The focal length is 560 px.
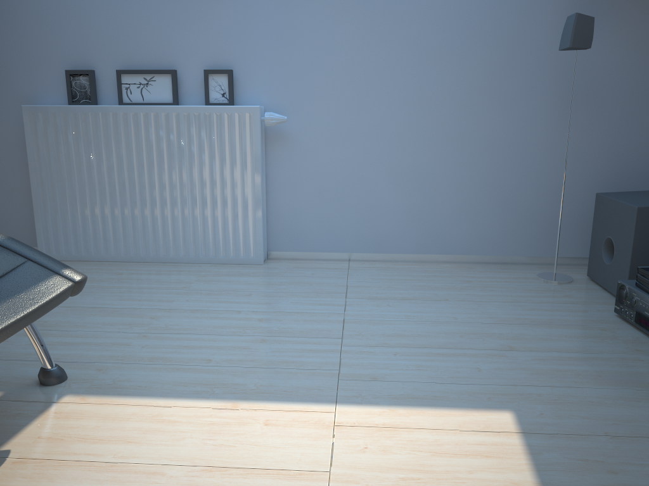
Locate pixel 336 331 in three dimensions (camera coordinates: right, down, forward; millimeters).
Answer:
(44, 318, 2007)

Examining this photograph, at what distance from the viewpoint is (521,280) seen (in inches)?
104

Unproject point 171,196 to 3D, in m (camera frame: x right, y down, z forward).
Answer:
(-0.78, -0.24, 2.85)

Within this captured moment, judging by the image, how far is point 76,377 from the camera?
1655 mm

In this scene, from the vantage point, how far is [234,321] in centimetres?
210

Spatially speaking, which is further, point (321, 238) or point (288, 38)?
point (321, 238)

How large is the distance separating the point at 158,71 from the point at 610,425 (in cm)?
244

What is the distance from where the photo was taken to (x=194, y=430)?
1.38 metres

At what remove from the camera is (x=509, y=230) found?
2900 millimetres

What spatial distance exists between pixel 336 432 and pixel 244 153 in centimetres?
172

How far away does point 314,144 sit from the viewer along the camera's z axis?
2868 mm

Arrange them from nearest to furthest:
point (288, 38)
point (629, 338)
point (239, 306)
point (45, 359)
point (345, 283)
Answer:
point (45, 359) → point (629, 338) → point (239, 306) → point (345, 283) → point (288, 38)

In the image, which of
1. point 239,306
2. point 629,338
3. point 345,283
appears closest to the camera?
point 629,338

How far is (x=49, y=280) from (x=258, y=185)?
1.52 metres

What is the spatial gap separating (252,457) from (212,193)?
1774 millimetres

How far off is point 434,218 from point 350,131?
62 cm

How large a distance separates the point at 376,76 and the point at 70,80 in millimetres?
1538

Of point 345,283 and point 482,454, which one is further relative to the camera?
point 345,283

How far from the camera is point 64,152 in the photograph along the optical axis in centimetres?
284

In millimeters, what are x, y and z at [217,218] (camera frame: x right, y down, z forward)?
(-546, -124, 2858)

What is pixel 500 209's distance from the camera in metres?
2.88

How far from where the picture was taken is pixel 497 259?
294 centimetres

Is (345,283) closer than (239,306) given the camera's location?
No
